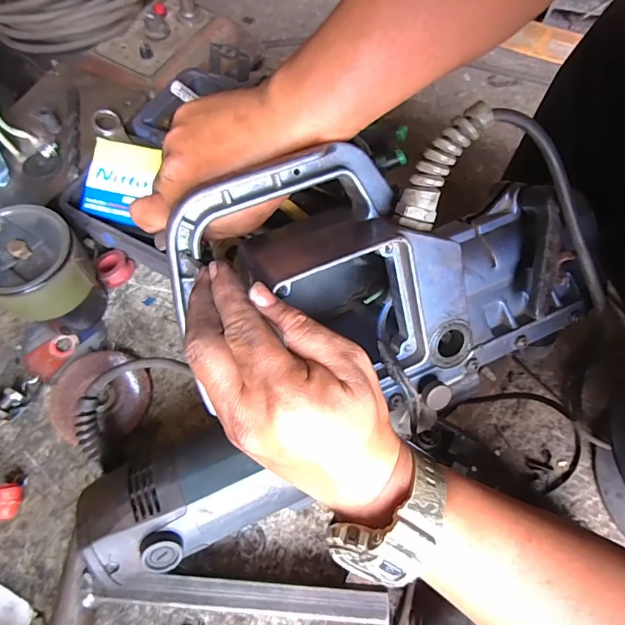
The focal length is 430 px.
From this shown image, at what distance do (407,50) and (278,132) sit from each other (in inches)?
3.52

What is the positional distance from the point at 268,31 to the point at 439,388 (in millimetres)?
1112

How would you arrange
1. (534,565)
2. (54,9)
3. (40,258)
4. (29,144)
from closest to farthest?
1. (534,565)
2. (40,258)
3. (29,144)
4. (54,9)

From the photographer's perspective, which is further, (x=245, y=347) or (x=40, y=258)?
(x=40, y=258)

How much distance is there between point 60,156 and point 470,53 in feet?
1.310

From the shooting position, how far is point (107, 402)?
420mm

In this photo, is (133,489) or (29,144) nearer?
(133,489)

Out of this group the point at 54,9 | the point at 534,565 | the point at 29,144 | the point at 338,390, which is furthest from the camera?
the point at 54,9

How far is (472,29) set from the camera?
249mm

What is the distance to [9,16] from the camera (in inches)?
22.94

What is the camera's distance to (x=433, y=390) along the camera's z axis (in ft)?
0.974

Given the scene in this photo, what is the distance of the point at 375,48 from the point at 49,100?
0.408 metres

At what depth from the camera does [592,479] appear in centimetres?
67.2

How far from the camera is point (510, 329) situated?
33.1cm

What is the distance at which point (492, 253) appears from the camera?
0.325m

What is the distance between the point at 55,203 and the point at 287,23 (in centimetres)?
91.1

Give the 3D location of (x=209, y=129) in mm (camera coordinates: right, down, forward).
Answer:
(-67, -119, 284)

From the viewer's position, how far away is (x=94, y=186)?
0.438 metres

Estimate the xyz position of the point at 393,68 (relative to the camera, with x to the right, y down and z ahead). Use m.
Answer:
(0.048, -0.146, 0.260)

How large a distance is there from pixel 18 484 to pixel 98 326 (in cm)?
16.0

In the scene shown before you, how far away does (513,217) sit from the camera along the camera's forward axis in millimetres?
328

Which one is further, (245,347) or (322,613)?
(322,613)

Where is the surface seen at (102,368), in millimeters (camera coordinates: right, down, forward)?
(-204, 54, 422)
